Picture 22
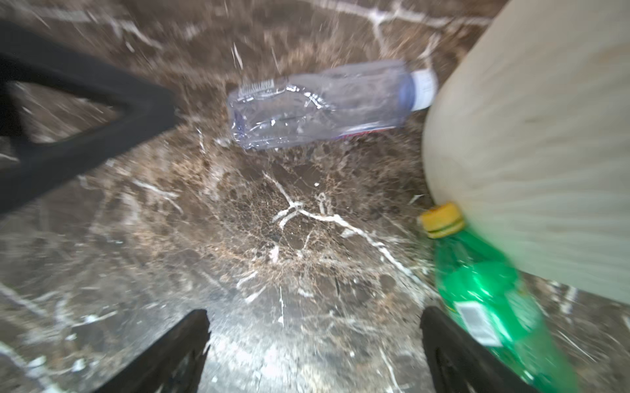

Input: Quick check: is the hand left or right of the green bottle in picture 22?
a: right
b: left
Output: b
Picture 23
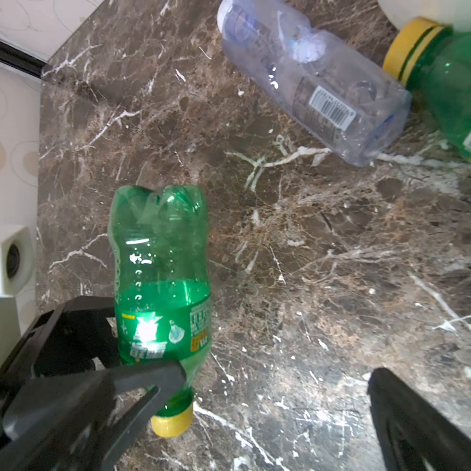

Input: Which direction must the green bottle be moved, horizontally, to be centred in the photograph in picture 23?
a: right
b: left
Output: a
